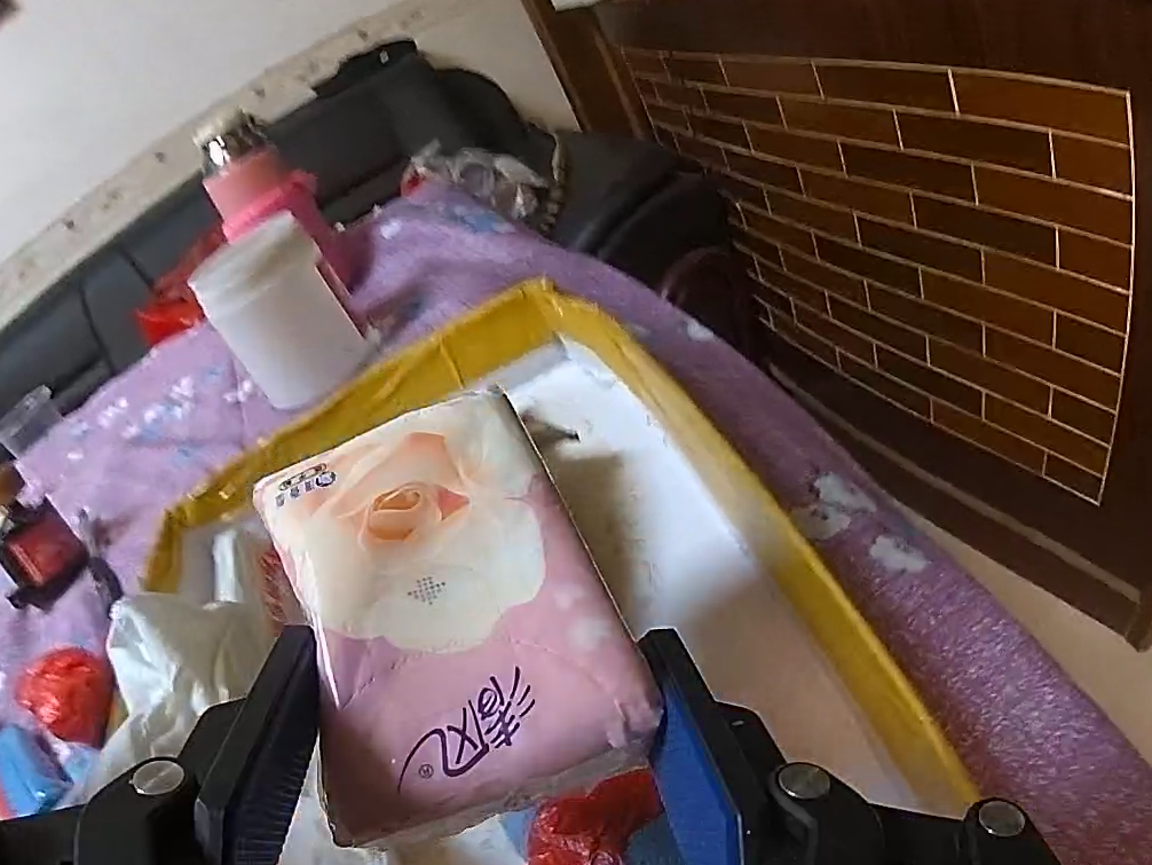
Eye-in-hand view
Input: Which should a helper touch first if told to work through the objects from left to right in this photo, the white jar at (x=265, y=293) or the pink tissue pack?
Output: the white jar
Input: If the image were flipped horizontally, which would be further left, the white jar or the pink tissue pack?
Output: the pink tissue pack
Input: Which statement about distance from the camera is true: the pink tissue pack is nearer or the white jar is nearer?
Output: the pink tissue pack is nearer
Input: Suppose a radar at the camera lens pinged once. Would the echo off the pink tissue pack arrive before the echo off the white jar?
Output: yes
